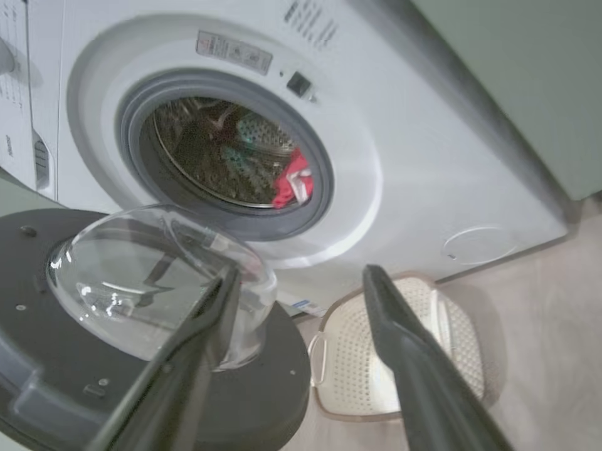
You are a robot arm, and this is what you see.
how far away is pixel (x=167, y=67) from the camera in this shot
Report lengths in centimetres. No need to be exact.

Approximately 40 centimetres

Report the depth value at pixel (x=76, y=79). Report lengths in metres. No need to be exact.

Approximately 0.42 metres

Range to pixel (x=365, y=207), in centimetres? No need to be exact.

Approximately 54 centimetres

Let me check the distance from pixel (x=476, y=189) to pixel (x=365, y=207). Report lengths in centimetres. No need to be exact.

Approximately 17 centimetres

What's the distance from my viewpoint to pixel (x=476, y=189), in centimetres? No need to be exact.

Approximately 45 centimetres

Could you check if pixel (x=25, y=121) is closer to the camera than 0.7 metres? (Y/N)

Y

